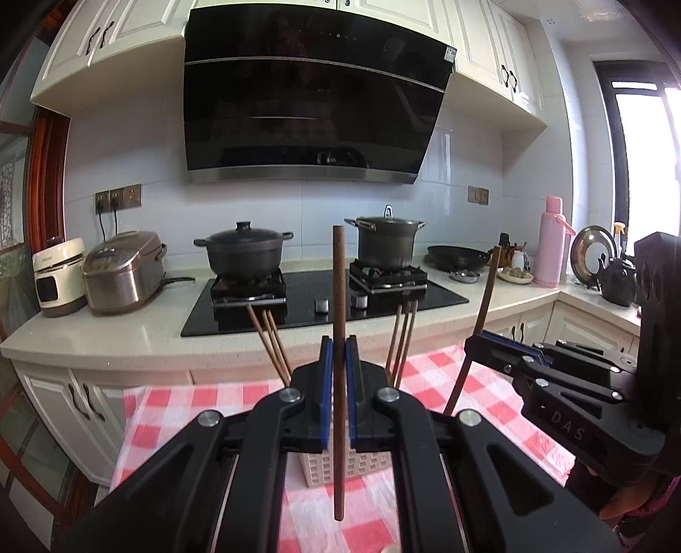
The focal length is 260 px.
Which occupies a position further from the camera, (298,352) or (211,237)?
(211,237)

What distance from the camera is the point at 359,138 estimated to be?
84.4cm

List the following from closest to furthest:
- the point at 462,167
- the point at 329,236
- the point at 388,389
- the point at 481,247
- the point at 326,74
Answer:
the point at 388,389
the point at 326,74
the point at 329,236
the point at 462,167
the point at 481,247

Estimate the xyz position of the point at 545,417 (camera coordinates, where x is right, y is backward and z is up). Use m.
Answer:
(0.090, -0.076, -0.060)

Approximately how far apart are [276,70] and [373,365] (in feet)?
2.79

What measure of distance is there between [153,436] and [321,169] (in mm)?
945

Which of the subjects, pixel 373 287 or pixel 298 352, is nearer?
pixel 298 352

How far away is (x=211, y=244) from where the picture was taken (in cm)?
64.6

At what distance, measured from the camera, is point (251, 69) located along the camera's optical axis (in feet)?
1.85

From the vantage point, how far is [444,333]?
638mm

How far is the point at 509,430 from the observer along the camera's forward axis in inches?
13.89

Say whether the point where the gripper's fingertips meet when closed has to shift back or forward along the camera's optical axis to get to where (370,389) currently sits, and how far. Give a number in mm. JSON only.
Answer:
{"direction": "back", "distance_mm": 43}

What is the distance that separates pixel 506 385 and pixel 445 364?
0.546 feet

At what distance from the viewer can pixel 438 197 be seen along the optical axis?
1.21 m

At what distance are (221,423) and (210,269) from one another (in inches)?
40.28

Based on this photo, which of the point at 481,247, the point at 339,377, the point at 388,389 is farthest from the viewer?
the point at 481,247

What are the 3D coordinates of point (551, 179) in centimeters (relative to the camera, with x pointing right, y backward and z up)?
(112.4, -97.4, 53.4)

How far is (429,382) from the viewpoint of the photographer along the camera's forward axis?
1.728ft

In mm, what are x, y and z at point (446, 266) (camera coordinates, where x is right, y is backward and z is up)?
(457, -1061, 56)

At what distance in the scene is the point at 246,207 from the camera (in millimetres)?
959

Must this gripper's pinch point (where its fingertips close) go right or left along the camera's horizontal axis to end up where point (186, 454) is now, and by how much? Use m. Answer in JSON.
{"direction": "left", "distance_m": 0.044}

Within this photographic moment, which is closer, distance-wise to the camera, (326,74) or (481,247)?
(326,74)

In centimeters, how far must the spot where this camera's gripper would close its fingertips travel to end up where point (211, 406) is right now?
45.0

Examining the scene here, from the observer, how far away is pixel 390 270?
0.82 metres

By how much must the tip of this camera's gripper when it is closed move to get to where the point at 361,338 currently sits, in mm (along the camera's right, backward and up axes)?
(47, -422, -90)

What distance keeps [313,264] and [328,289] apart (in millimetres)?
266

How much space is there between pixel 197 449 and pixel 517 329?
1.05 metres
